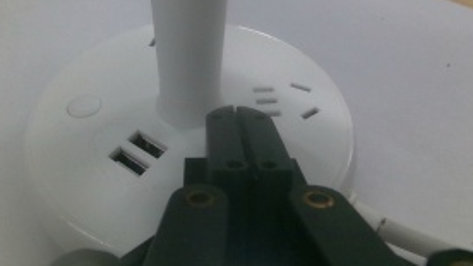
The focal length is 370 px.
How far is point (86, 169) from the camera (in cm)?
11.3
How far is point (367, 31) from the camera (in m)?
0.220
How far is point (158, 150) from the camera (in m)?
0.119
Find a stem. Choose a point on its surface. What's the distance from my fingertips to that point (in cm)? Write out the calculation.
Where the fingertips would meet: pixel (231, 139), depth ≈ 11.2 cm
Stem: pixel (191, 7), depth ≈ 8.3 cm
Forward = object depth − fingertip depth = 8.3 − 11.2 = -2.9 cm
Right of the fingertips ≈ -1.1 cm
Down from the fingertips ≈ -3.1 cm
Total distance = √(forward² + right² + down²) = √((-2.9)² + (-1.1)² + (-3.1)²) = 4.4 cm
